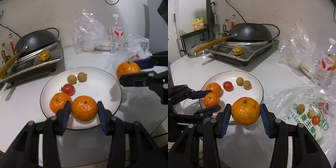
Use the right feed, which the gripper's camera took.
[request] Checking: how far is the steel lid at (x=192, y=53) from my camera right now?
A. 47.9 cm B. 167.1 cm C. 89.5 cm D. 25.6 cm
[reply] A. 47.9 cm
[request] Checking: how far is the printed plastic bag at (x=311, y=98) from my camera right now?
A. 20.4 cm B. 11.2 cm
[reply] A. 20.4 cm
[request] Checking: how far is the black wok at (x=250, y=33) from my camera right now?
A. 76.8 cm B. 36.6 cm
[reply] B. 36.6 cm
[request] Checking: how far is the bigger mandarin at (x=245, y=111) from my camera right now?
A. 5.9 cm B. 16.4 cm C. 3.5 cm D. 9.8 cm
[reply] D. 9.8 cm
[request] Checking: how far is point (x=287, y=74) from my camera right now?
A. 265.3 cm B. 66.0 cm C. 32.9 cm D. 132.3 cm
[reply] C. 32.9 cm
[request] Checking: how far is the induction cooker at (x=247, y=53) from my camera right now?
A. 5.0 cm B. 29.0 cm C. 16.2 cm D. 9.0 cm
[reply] B. 29.0 cm
